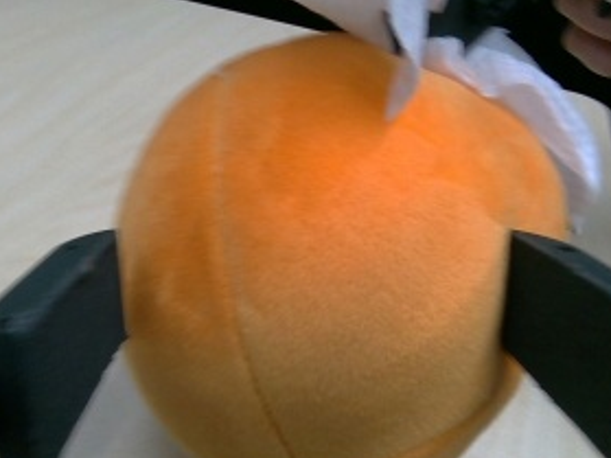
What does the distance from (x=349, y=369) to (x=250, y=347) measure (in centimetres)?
1.9

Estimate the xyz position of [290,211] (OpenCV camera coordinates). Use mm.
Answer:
(-3, -3, 93)

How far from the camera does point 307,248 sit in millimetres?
91

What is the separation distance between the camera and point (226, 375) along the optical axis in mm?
89

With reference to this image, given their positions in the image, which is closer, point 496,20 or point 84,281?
point 84,281

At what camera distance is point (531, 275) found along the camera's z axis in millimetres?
86

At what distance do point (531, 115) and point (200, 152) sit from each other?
86 mm

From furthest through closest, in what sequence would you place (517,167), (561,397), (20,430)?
(517,167), (561,397), (20,430)

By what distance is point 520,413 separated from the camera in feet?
0.56

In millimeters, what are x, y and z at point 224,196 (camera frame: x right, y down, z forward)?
(-16, -7, 95)

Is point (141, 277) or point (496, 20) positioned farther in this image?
point (496, 20)

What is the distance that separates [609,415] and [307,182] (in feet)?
0.20

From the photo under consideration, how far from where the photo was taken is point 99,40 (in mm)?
361

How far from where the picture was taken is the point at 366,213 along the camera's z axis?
0.10m

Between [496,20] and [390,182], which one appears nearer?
[390,182]

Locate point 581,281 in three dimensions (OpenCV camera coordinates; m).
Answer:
(0.042, 0.008, 0.076)

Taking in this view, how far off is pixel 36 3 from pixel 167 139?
0.42 metres

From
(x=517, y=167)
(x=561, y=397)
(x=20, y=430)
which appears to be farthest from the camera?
(x=517, y=167)

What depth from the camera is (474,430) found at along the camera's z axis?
0.09 meters

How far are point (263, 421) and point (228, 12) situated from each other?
427 mm

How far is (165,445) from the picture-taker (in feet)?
0.48

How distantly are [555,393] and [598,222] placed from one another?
0.22 meters

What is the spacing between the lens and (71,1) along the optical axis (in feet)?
1.38
